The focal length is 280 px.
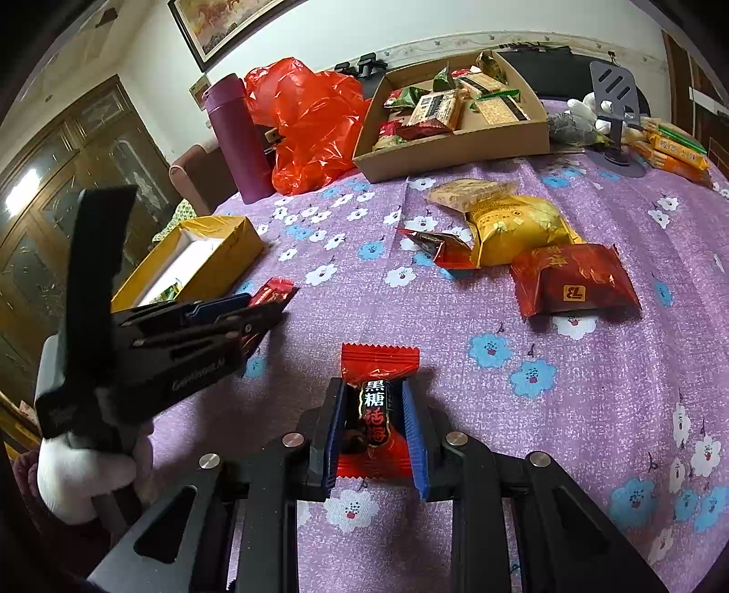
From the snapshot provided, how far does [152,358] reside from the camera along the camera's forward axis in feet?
0.311

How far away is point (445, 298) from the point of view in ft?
0.536

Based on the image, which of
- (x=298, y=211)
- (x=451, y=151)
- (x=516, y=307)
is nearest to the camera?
(x=516, y=307)

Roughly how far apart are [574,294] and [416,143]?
194mm

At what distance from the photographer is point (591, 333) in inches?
4.46

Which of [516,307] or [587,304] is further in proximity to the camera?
[516,307]

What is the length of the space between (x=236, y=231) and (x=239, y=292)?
0.062 metres

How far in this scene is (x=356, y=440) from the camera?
0.101m

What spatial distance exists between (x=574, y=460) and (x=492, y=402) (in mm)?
50

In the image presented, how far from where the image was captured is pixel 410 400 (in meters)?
0.102

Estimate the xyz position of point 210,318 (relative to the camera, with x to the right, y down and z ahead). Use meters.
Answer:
(-0.118, 0.004, 0.182)

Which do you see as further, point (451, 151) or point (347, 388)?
point (451, 151)

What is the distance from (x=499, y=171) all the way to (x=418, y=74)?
0.316 meters

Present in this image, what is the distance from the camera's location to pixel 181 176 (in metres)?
0.996

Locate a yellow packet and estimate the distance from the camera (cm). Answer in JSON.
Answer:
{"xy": [515, 228], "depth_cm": 14.2}

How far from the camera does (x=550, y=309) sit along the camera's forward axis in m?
0.122

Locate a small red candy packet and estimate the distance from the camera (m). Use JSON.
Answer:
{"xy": [376, 411], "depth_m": 0.108}

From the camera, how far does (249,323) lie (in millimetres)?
168

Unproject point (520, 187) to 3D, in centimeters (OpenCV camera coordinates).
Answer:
(12.6, -10.6, 19.6)
